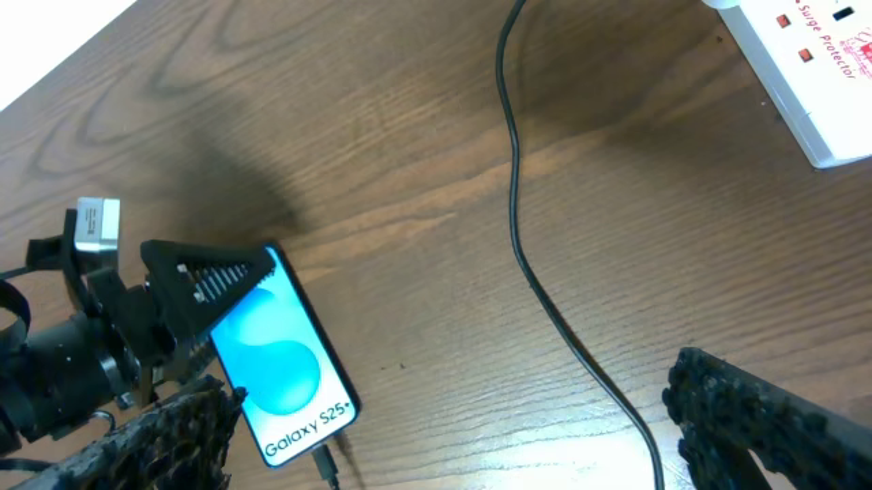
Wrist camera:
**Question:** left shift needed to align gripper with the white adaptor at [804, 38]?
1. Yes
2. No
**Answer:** 2.

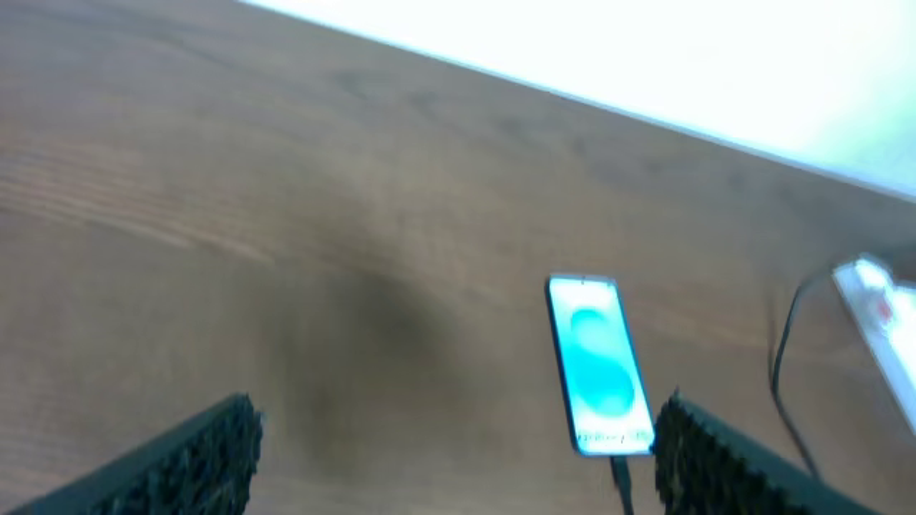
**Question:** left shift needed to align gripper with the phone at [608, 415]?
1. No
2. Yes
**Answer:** 1.

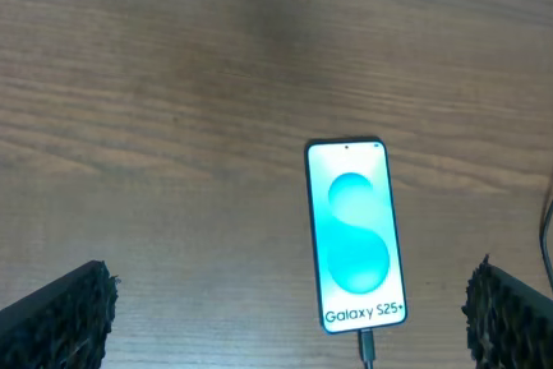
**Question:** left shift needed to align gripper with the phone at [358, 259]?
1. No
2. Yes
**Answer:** 1.

